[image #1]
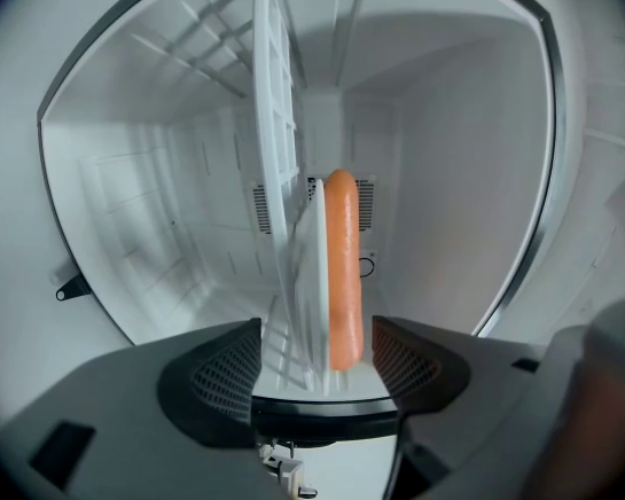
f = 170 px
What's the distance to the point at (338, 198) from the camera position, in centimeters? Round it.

11 cm

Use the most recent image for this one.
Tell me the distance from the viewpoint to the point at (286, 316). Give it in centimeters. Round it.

30 cm

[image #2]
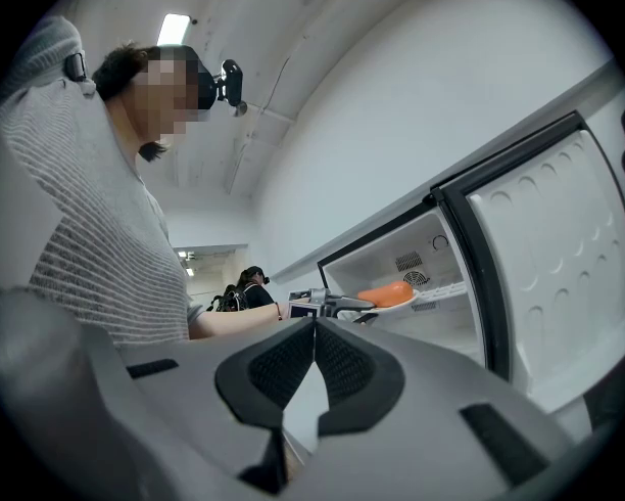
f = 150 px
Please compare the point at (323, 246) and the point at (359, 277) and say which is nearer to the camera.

the point at (359, 277)

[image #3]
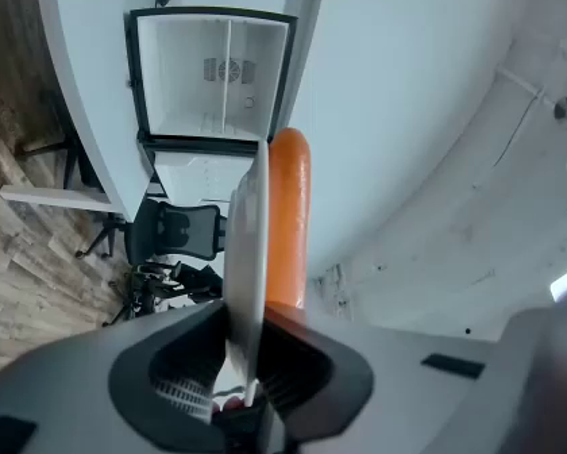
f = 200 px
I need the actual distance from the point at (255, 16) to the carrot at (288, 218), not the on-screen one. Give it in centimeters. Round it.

60 cm

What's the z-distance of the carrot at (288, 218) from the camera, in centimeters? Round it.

12 cm

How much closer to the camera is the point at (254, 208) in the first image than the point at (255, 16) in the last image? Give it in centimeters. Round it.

8 cm

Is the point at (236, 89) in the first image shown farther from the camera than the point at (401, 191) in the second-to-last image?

no

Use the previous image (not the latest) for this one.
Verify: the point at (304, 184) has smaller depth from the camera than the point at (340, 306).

no

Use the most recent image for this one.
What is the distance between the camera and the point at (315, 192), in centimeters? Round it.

193 cm

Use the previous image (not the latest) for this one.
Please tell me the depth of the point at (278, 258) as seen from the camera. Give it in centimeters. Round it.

212 cm

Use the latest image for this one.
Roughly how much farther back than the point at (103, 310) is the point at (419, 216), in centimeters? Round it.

72 cm

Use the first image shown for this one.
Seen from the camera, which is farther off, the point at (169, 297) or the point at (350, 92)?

the point at (169, 297)

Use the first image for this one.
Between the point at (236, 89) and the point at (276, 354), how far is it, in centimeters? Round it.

37 cm

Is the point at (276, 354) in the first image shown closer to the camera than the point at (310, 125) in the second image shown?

yes

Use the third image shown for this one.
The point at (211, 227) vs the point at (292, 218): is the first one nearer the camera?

no

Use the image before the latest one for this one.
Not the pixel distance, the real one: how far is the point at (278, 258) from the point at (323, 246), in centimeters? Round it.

90 cm

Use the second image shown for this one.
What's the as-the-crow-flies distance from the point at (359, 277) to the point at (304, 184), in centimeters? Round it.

129 cm

